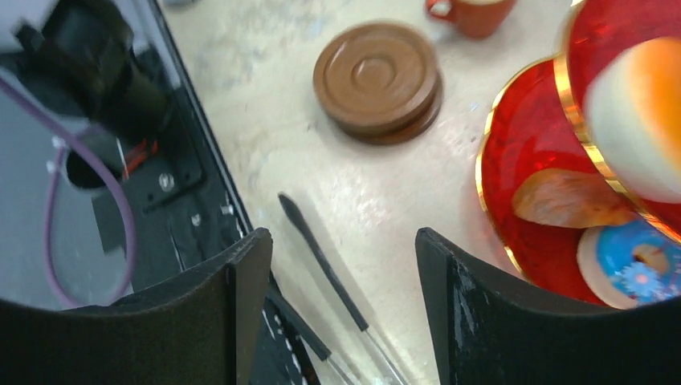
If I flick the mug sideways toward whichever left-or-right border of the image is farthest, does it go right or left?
left
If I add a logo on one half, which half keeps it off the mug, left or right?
left
